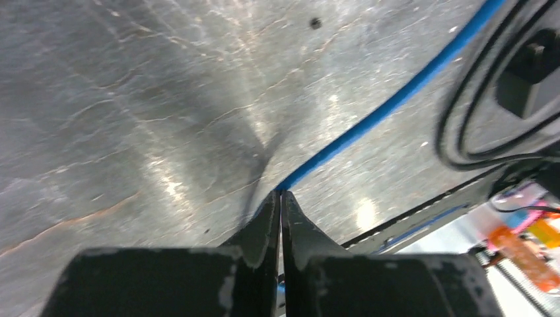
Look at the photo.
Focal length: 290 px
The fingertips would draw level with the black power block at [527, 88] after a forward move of 67 mm.
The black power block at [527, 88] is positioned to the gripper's right.
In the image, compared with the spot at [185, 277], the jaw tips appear higher.
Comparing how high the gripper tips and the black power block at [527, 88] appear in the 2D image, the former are lower.
